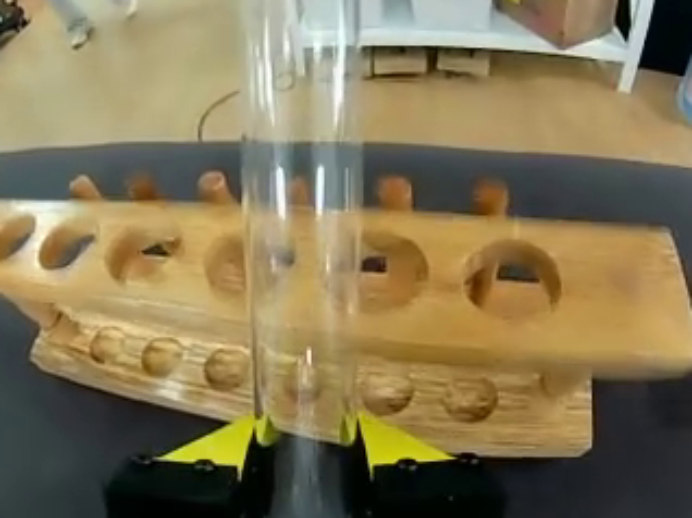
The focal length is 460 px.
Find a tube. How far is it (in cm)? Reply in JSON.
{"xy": [301, 146], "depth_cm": 8.7}
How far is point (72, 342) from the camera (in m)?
0.186
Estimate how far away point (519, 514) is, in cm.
13.4
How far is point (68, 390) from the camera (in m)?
0.191
